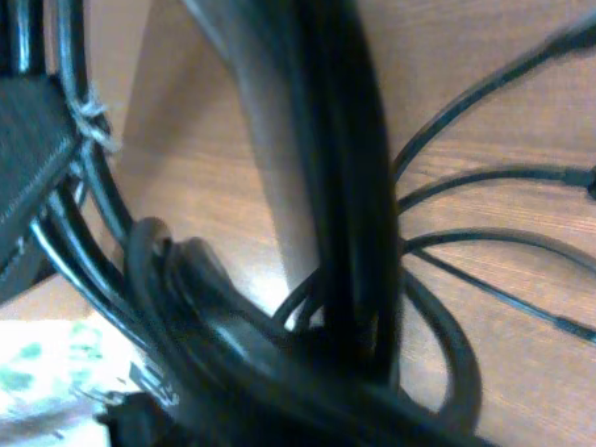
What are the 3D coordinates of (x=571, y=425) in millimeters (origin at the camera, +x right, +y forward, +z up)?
(201, 307, -148)

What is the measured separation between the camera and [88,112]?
0.279 feet

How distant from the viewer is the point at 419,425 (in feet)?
0.206

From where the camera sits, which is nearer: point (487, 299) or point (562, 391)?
point (562, 391)

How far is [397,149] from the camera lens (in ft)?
1.467

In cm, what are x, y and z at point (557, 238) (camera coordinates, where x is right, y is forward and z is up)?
(20.4, 32.9, -1.2)

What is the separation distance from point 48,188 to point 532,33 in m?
0.410

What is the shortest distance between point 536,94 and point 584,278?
15.8 cm

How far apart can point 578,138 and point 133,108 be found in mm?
866

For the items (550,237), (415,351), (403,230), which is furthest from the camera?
(403,230)

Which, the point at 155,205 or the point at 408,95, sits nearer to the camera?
the point at 408,95

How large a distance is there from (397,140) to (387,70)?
85 mm

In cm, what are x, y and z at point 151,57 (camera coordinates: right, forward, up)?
(-31.1, 91.4, 35.5)

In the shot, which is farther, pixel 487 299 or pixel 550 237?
pixel 487 299

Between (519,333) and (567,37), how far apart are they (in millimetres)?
247

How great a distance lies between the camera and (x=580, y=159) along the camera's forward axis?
0.325m

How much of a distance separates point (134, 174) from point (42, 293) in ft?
1.068

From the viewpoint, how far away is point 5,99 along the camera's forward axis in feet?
0.263

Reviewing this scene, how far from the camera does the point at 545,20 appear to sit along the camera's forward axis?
359mm

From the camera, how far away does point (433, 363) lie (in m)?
0.388

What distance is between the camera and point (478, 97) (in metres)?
0.392

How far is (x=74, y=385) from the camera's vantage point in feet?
8.153

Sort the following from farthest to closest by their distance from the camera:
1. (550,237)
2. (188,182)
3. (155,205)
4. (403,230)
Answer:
(155,205)
(188,182)
(403,230)
(550,237)
